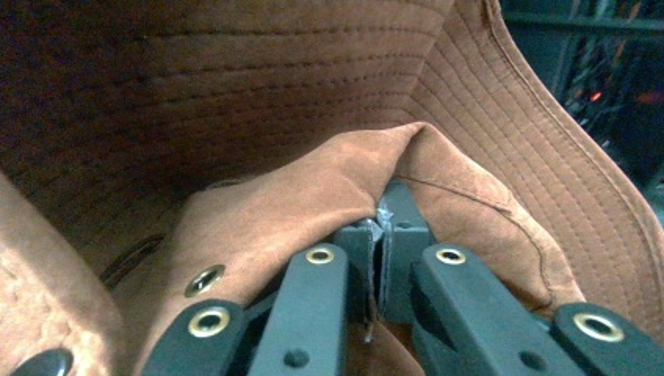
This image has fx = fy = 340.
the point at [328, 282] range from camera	6.7 cm
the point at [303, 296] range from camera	6.3 cm
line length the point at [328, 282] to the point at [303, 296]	0.6 cm
